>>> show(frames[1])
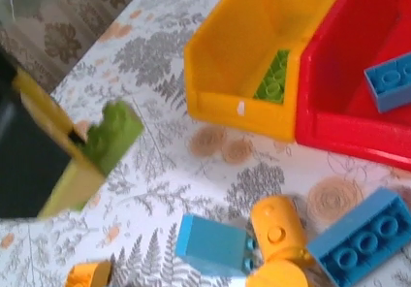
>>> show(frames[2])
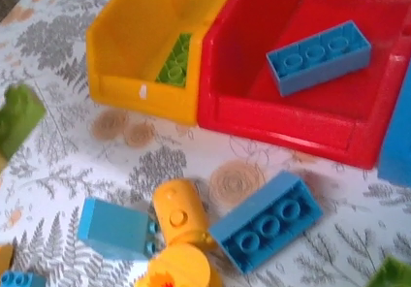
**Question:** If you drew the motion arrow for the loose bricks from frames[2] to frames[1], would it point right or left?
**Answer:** Right.

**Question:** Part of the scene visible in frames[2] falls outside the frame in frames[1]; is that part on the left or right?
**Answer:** Right.

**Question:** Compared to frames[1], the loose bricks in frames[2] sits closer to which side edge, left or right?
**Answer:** Left.

